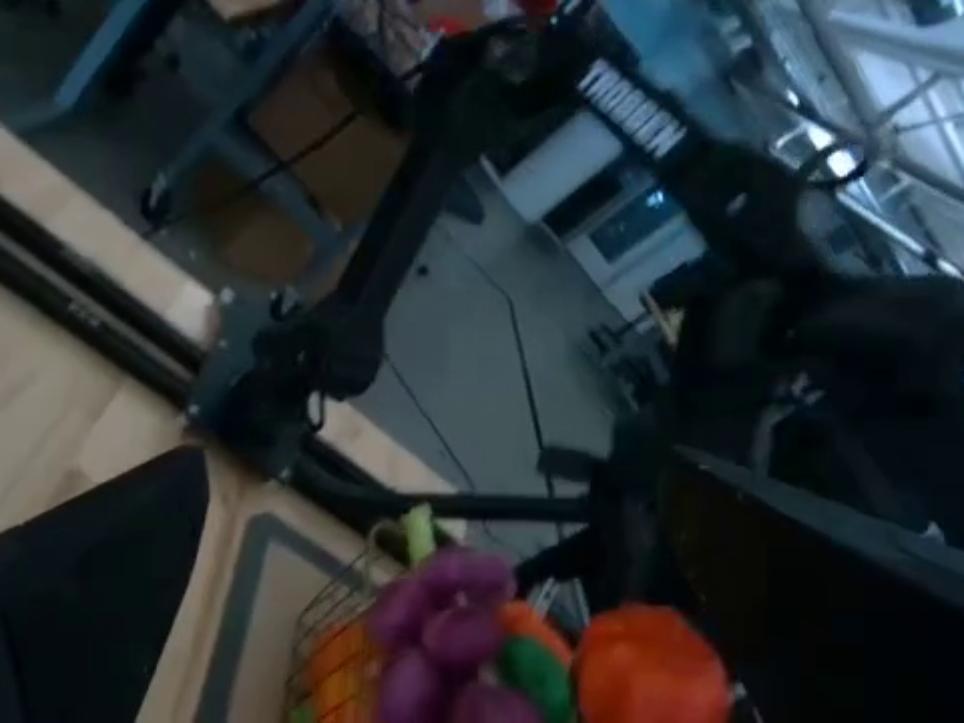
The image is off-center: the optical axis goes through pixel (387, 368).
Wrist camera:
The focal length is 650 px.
Question: Quick one: the produce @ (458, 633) relative to the gripper fingertips, in centimeters, axes x right, y down, z forward?
Answer: 3.3, 13.8, 27.3

